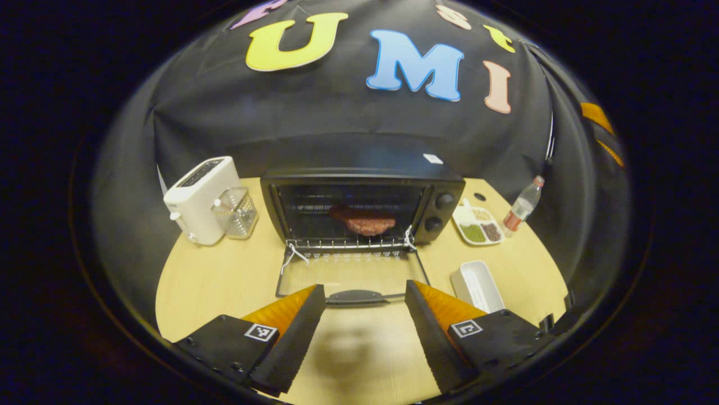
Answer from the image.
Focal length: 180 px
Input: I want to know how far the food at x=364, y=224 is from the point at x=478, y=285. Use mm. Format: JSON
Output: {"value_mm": 295}
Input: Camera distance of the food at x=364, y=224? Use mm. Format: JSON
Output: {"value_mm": 330}
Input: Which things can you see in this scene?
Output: I can see a toaster, a metal grater, a small oven with something inside, a bottle, a divided dish, a white container, colorful letters and two gripper fingers on a wooden table.
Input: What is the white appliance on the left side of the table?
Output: A toaster.
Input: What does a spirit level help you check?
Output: Whether a surface is level or plumb.
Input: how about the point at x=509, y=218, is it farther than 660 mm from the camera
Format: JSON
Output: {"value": false}
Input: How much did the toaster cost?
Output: I can't tell from a photo.
